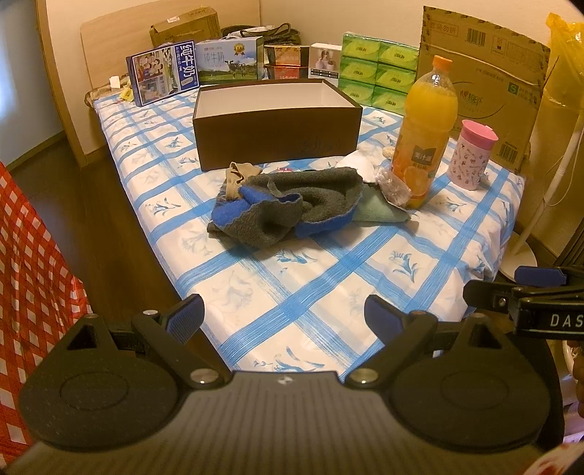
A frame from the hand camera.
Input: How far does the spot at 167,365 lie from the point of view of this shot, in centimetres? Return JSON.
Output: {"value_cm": 6.1}
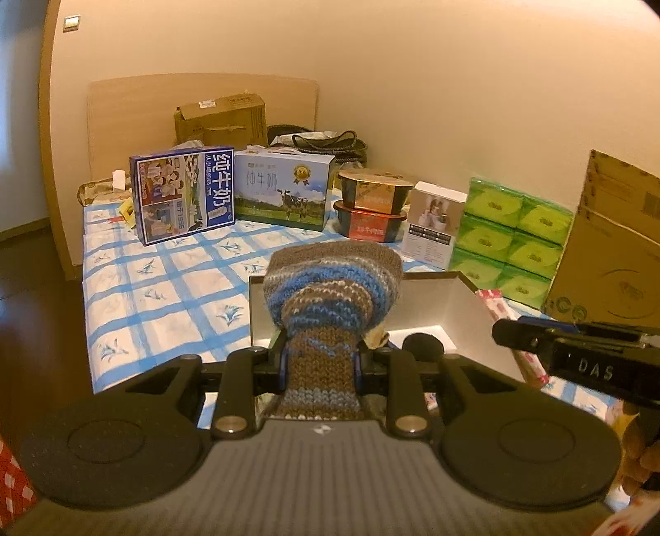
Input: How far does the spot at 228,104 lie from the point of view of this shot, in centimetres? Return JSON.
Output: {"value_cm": 126.2}
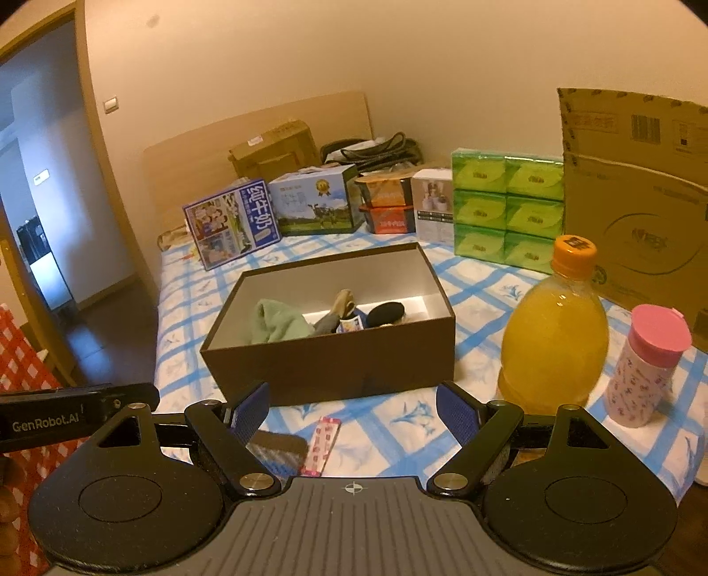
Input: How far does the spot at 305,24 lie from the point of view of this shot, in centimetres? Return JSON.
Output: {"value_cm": 141.9}
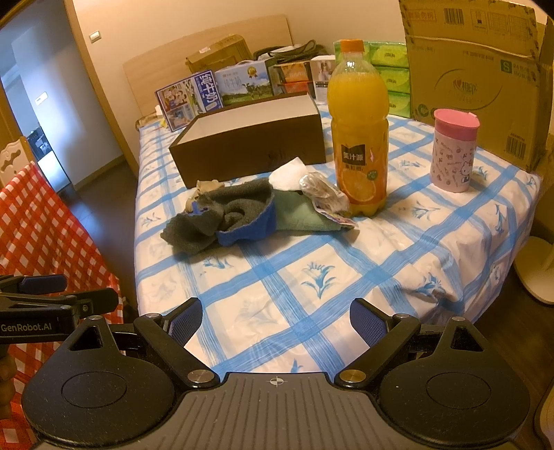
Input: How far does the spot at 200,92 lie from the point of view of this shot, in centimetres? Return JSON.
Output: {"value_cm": 102.6}
